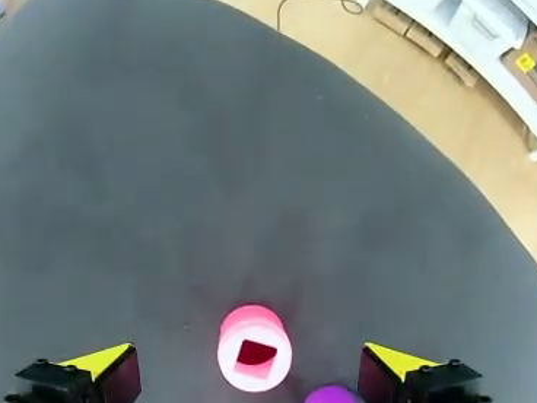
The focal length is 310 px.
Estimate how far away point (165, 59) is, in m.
0.200
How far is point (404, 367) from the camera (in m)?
0.083
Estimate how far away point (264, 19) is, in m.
1.011
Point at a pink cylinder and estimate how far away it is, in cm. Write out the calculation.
Pixel: (256, 354)
Edge pixels: (218, 348), (291, 348)
Size in pixels = 291 - 218 = 73 px
Actual size ≈ 3.3 cm
Depth = focal length × actual size / size in pixels = 310 × 3.3 / 73 = 14.0 cm
